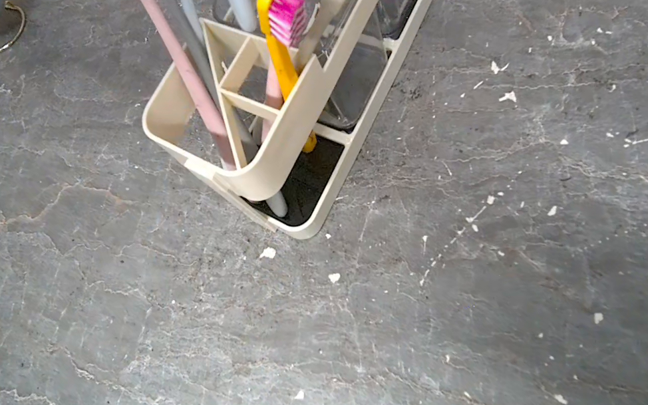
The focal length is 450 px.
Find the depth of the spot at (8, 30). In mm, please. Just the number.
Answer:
489
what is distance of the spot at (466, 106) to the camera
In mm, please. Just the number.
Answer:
315
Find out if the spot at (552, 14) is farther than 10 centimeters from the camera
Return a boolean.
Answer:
true
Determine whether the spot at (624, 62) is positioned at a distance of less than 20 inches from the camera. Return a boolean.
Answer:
true
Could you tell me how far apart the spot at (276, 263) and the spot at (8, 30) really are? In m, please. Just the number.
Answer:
0.419
